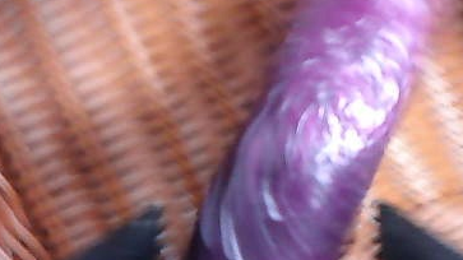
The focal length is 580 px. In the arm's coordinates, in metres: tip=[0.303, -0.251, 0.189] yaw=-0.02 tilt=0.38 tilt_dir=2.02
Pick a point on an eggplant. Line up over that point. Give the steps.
Eggplant: pixel (316, 143)
Going straight down, the gripper lands at: (268, 221)
Offset right in the picture ≈ 0.014 m
Offset up in the picture ≈ 0.020 m
Picture right, in the arm's axes = (cos(yaw), sin(yaw)) = (cos(-0.02), sin(-0.02)) = (1.000, -0.020)
Picture up, in the arm's axes = (-sin(yaw), cos(yaw)) = (0.020, 1.000)
Move = offset right * picture right + offset up * picture up = 0.014 * (1.000, -0.020) + 0.020 * (0.020, 1.000) = (0.014, 0.020) m
Target = tip + move = (0.303, -0.251) + (0.014, 0.020) = (0.317, -0.231) m
Length of the move = sqrt(0.014^2 + 0.020^2) = 0.024 m
Lined up to begin with (within 0.02 m)? 0.024 >= 0.02, so no
